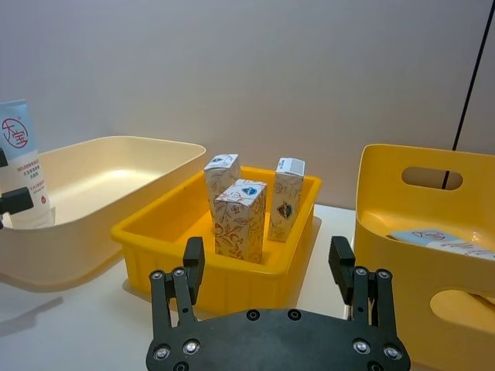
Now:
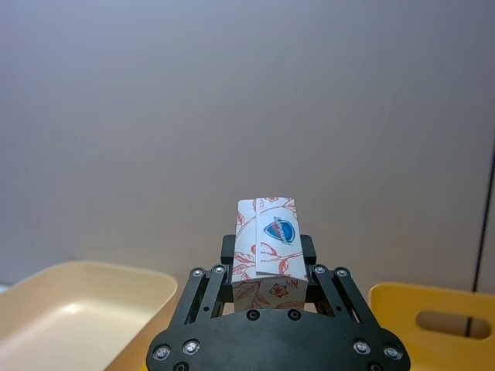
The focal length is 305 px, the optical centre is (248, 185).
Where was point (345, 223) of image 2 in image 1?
[351, 91]
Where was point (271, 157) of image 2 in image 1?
[292, 30]
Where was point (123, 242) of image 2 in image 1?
[160, 117]
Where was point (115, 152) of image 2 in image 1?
[155, 32]
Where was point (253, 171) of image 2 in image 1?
[275, 44]
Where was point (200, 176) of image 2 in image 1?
[229, 51]
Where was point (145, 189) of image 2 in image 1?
[180, 66]
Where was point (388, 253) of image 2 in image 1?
[385, 117]
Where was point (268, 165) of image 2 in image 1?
[288, 39]
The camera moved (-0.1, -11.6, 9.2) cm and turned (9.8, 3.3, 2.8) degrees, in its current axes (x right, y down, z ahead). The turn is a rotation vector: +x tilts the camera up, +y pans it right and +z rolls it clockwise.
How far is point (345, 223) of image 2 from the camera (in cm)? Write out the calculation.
Same point in image 1: (351, 91)
Lens distortion: small
Without the rotation = (351, 91) rotated by (-9.8, -3.3, -2.8) degrees = (325, 143)
Parallax in y = 143 - 223 = -80 px
Pixels from centre = 143 - 185 = -42 px
Depth = (focal length * move down - pixels from centre * move ahead) / parallax = (305 * (-11.6) - (-42) * 9.2) / (-80) = (-3538 - (-386.4)) / (-80) = -3151.6 / (-80) = 39.4 cm
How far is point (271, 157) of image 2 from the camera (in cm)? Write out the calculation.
Same point in image 1: (292, 30)
Lens distortion: small
Without the rotation = (292, 30) rotated by (-9.8, -3.3, -2.8) degrees = (266, 90)
Parallax in y = 90 - 157 = -67 px
Pixels from centre = 90 - 185 = -95 px
Depth = (focal length * move down - pixels from centre * move ahead) / parallax = (305 * (-11.6) - (-95) * 9.2) / (-67) = (-3538 - (-874)) / (-67) = -2664 / (-67) = 39.8 cm
